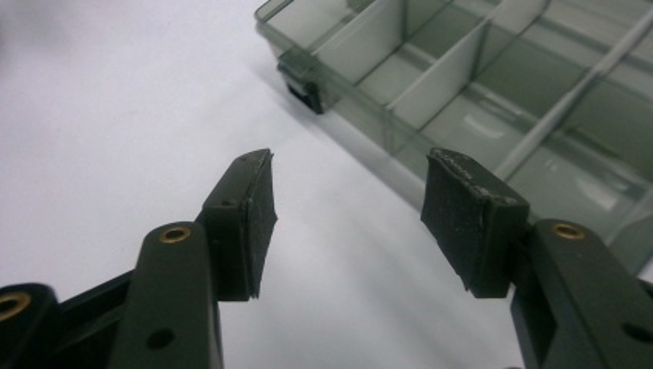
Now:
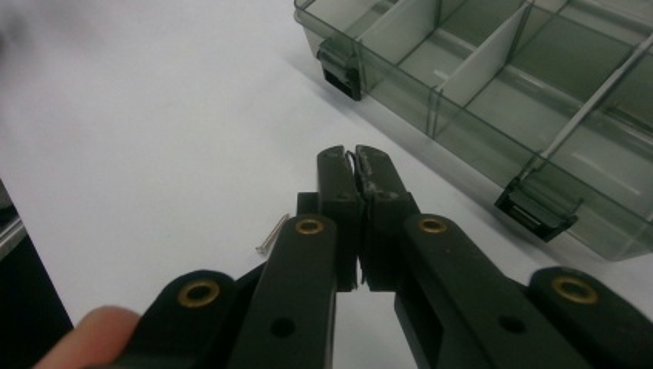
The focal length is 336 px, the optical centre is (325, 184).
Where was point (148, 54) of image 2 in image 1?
[118, 60]
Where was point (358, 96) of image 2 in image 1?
[319, 109]
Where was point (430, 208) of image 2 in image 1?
[386, 228]
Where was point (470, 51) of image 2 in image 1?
[437, 67]
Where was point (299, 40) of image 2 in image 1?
[264, 52]
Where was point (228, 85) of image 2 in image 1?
[194, 94]
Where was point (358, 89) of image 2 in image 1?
[317, 103]
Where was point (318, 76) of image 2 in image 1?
[282, 88]
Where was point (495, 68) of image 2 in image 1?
[458, 85]
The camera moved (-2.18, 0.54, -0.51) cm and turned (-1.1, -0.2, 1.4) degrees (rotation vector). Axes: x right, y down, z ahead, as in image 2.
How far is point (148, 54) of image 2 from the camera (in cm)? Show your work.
Match in image 1: (118, 60)
Lens distortion: small
Without the rotation = (118, 60) rotated by (1.1, 0.2, -1.4) degrees = (115, 58)
Parallax in x = 115 - 148 = -33 px
Pixels from centre = 115 - 325 = -210 px
Depth = (focal length × move right - pixels from centre × move ahead) / parallax = (336 × (-2.18) - (-210) × (-0.51)) / (-33) = (-732.48 - 107.1) / (-33) = -839.58 / (-33) = 25.4 cm
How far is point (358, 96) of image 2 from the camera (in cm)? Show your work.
Match in image 1: (319, 109)
Lens distortion: small
Without the rotation = (319, 109) rotated by (1.1, 0.2, -1.4) degrees = (318, 102)
Parallax in x = 318 - 358 = -40 px
Pixels from centre = 318 - 325 = -7 px
Depth = (focal length × move right - pixels from centre × move ahead) / parallax = (336 × (-2.18) - (-7) × (-0.51)) / (-40) = (-732.48 - 3.57) / (-40) = -736.05 / (-40) = 18.4 cm
